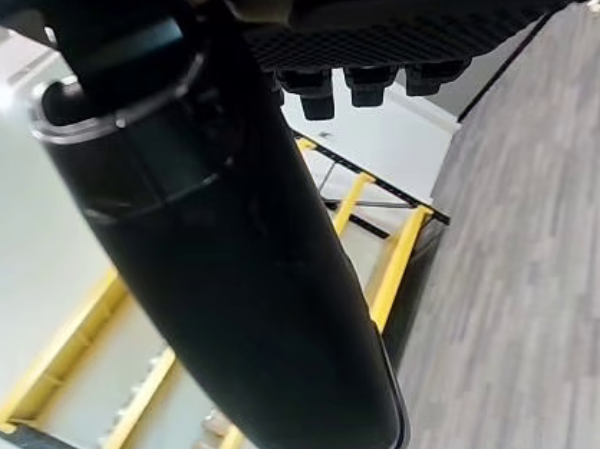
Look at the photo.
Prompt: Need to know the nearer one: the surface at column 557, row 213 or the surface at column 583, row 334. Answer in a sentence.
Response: It's the surface at column 583, row 334.

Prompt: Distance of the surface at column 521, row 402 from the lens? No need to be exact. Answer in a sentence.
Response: It's roughly 106 cm from the lens.

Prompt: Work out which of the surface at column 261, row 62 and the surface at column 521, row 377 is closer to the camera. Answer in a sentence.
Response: The nearer one is the surface at column 261, row 62.

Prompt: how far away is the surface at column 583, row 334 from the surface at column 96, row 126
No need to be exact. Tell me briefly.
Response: About 118 cm.

